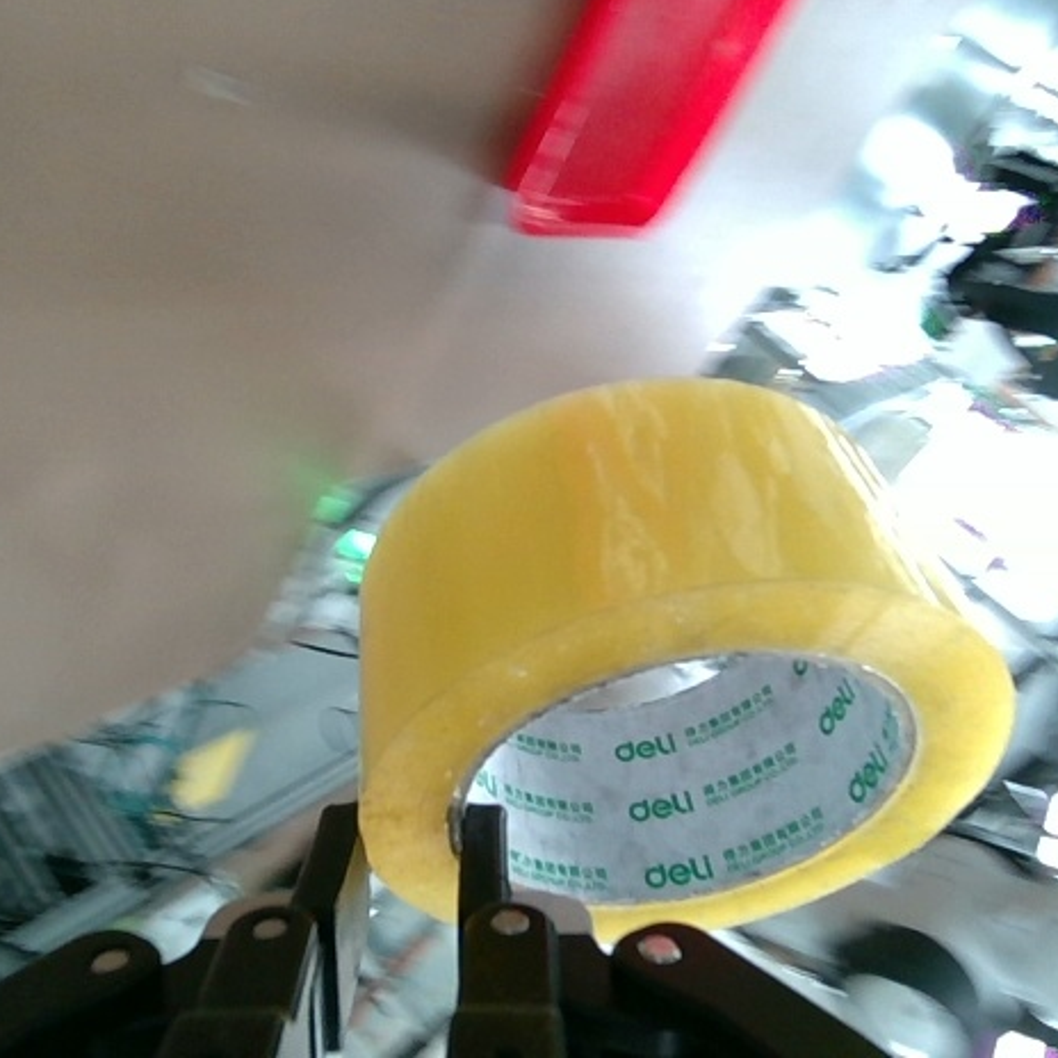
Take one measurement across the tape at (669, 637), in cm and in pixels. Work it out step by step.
Physical size ≈ 9.8 cm
Edges: (362, 655), (1007, 668)
Apparent size = √((1007 − 362)² + (668 − 655)²) = 645 px
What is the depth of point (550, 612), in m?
0.116
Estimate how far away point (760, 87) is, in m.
0.934
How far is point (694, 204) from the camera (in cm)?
101.9
